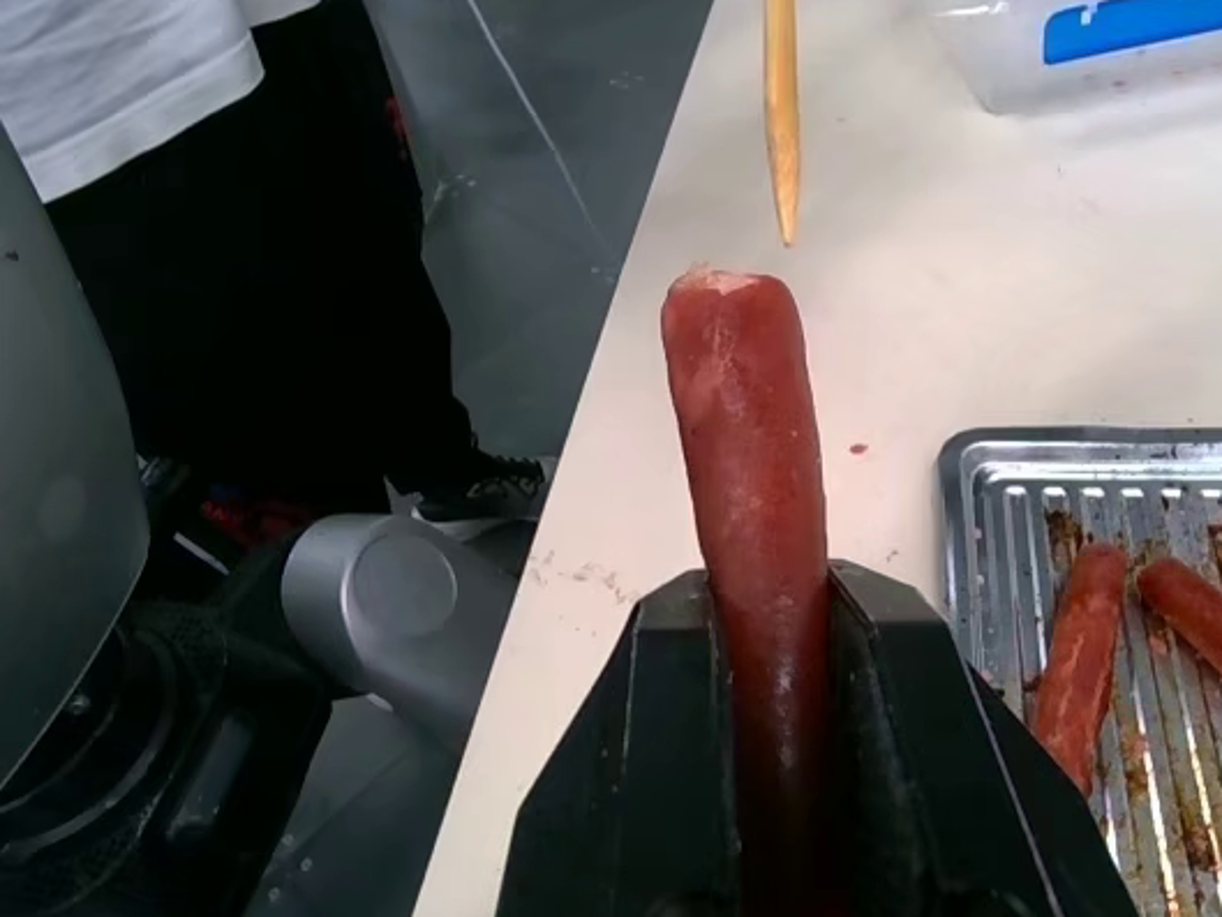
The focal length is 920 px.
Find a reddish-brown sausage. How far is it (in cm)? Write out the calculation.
Position in the image: (1075, 691)
Edge pixels: (1049, 660), (1112, 673)
Size in the image = sqrt((1112 - 1049)^2 + (673 - 660)^2) = 64 px
Actual size ≈ 1.6 cm
Distance from the camera = focal length * actual size / size in the image = 920 * 1.6 / 64 = 23.0 cm
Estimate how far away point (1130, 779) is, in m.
0.234
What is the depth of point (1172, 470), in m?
0.285
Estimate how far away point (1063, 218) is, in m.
0.379
